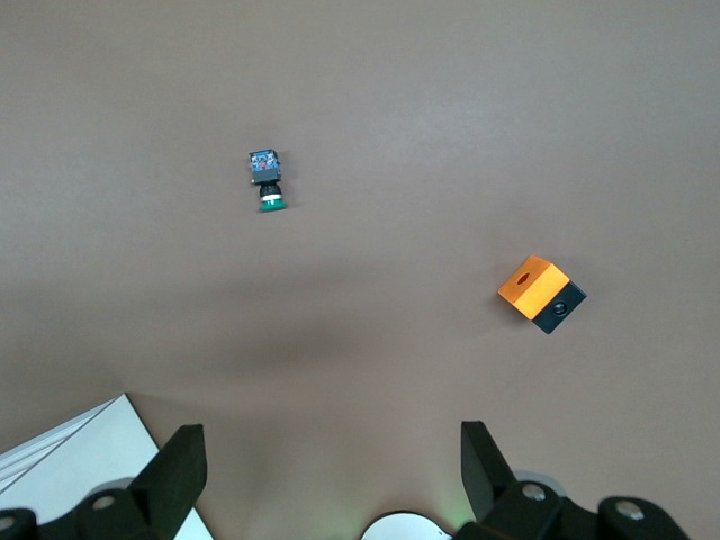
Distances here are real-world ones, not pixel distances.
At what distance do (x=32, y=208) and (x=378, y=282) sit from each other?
51.1 cm

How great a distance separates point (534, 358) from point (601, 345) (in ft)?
0.328

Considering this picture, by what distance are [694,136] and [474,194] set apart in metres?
0.306

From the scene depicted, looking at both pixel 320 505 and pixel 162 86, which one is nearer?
pixel 162 86

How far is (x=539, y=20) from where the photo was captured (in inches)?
22.18

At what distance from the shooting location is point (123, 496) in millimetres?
107

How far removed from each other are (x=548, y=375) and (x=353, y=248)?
35.2 centimetres

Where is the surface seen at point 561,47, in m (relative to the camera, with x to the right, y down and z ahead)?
(0.263, -0.296, 0.569)

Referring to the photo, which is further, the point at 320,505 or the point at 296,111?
the point at 320,505

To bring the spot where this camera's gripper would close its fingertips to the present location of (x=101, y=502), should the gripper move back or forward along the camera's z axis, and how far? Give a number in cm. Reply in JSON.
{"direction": "back", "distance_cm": 6.1}

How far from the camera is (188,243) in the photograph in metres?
0.627

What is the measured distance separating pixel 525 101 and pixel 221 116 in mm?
414

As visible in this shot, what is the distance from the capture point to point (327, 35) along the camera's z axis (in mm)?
571

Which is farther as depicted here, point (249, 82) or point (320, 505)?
point (320, 505)

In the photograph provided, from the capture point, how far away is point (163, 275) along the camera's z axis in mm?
636

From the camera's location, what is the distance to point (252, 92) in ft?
1.926

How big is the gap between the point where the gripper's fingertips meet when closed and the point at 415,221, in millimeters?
479

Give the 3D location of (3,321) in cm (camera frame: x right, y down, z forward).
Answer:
(-54.4, 7.5, 65.4)

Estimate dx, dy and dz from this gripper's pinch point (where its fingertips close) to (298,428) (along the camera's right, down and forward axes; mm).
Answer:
(-89, 185, 515)

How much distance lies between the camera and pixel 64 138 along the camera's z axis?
0.602 meters

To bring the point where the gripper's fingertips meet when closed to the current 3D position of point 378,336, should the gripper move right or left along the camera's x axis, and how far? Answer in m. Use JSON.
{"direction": "right", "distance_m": 0.035}

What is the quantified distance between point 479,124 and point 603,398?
45.4 centimetres

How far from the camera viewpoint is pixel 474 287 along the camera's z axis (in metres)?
0.633

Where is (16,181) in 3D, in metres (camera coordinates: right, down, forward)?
(-0.494, -0.128, 0.615)

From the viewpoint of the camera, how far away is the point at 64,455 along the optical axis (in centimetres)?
52.3
